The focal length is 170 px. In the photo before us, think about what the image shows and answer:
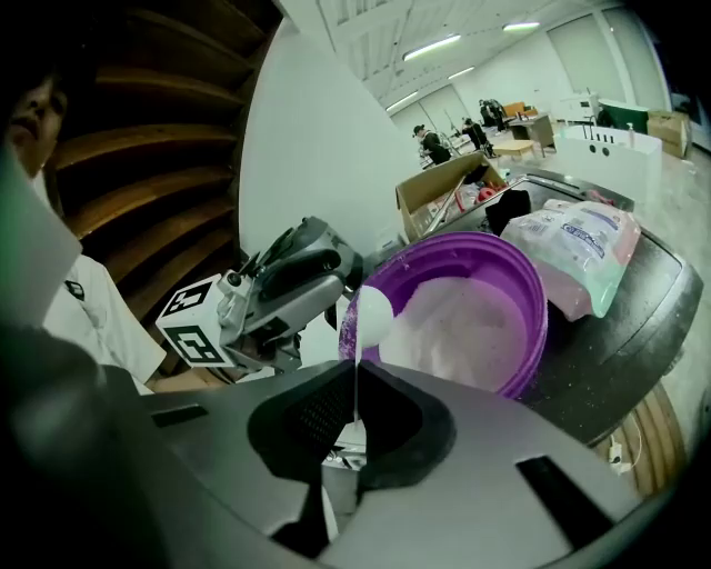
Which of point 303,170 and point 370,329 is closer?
point 370,329

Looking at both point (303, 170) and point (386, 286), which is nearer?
point (386, 286)

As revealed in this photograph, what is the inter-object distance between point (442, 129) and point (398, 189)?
5.50 metres

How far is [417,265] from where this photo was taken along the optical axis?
0.20 m

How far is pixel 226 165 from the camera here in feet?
3.32

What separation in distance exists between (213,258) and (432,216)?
5.909ft

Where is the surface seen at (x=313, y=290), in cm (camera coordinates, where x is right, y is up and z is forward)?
(-3.7, -1.0, 13.9)

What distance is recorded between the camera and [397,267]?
0.20 m

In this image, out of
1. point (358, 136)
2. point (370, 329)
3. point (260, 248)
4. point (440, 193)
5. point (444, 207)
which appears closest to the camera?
point (370, 329)

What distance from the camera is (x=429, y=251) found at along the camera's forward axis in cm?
18.0

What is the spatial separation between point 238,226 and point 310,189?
31.10 inches

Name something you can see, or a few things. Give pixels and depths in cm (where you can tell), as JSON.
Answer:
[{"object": "tub", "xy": [468, 323]}, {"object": "scoop", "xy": [370, 313], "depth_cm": 12.2}]

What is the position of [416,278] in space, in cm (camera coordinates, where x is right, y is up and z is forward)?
(7.3, 0.0, 20.5)

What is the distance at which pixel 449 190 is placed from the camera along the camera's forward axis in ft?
2.76

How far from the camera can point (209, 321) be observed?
0.13 m

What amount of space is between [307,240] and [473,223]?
0.81 meters

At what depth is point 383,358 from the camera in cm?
18.0

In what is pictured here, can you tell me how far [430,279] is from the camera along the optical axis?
20.1 centimetres
